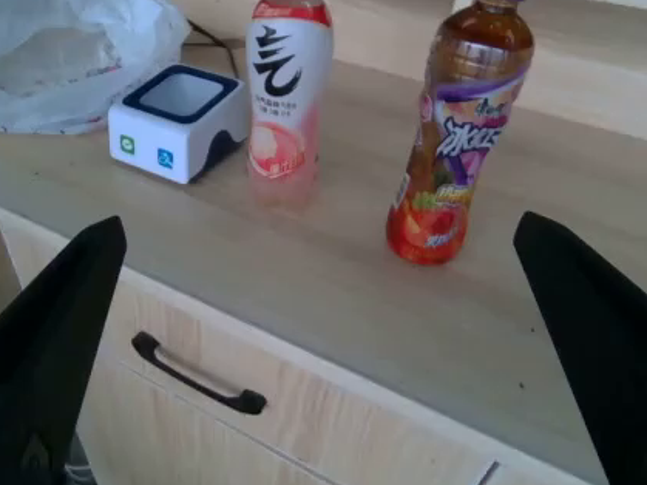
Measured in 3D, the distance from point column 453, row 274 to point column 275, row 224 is 15.6 cm.
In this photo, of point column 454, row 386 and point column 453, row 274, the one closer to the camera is point column 454, row 386.
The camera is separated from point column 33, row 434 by 7.3 cm.
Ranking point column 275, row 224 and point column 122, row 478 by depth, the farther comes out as point column 122, row 478.
